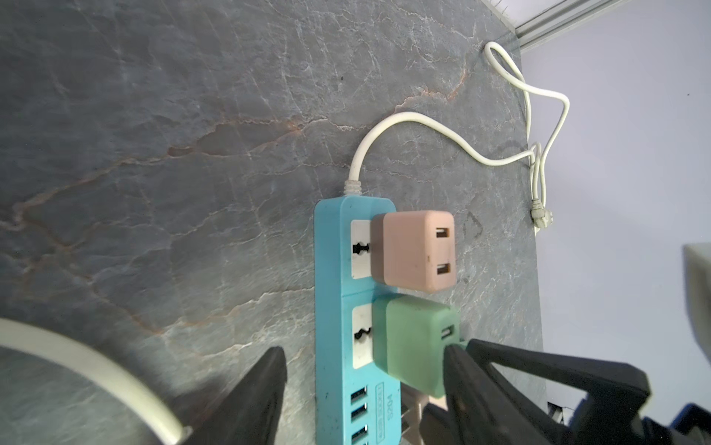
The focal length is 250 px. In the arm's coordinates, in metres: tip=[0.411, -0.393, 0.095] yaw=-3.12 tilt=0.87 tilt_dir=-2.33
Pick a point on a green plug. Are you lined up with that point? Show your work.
Green plug: at (411, 342)
Going straight down, the gripper lands at: (276, 320)
Offset right in the image ≈ 0.049 m
Offset up in the image ≈ -0.007 m
Image right, in the arm's axes = (cos(yaw), sin(yaw)) = (cos(-3.12), sin(-3.12)) = (-1.000, -0.022)
Image up, in the arm's axes = (-sin(yaw), cos(yaw)) = (0.022, -1.000)
Move = offset right × image right + offset up × image up = 0.049 × (-1.000, -0.022) + (-0.007) × (0.022, -1.000) = (-0.049, 0.006) m
Target = tip + move = (0.411, -0.393) + (-0.049, 0.006) = (0.362, -0.387) m
Length of the move = √((-0.049)² + 0.006²) = 0.049 m
Lined up (within 0.02 m)? 0.049 ≥ 0.02, so no
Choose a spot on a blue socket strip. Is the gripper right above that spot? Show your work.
Blue socket strip: at (334, 308)
Going straight down, the gripper lands at: (276, 320)
Offset right in the image ≈ 0.025 m
Offset up in the image ≈ 0.006 m
Image right, in the arm's axes = (cos(yaw), sin(yaw)) = (cos(-3.12), sin(-3.12)) = (-1.000, -0.022)
Image up, in the arm's axes = (-sin(yaw), cos(yaw)) = (0.022, -1.000)
Move = offset right × image right + offset up × image up = 0.025 × (-1.000, -0.022) + 0.006 × (0.022, -1.000) = (-0.025, -0.007) m
Target = tip + move = (0.411, -0.393) + (-0.025, -0.007) = (0.386, -0.400) m
Length of the move = √((-0.025)² + (-0.007)²) = 0.026 m
Lined up (within 0.02 m)? 0.026 ≥ 0.02, so no
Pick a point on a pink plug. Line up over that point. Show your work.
Pink plug: at (416, 251)
Going straight down, the gripper lands at: (276, 320)
Offset right in the image ≈ 0.046 m
Offset up in the image ≈ 0.039 m
Image right, in the arm's axes = (cos(yaw), sin(yaw)) = (cos(-3.12), sin(-3.12)) = (-1.000, -0.022)
Image up, in the arm's axes = (-sin(yaw), cos(yaw)) = (0.022, -1.000)
Move = offset right × image right + offset up × image up = 0.046 × (-1.000, -0.022) + 0.039 × (0.022, -1.000) = (-0.045, -0.040) m
Target = tip + move = (0.411, -0.393) + (-0.045, -0.040) = (0.366, -0.433) m
Length of the move = √((-0.045)² + (-0.040)²) = 0.060 m
Lined up already (within 0.02 m)? 0.060 ≥ 0.02, so no
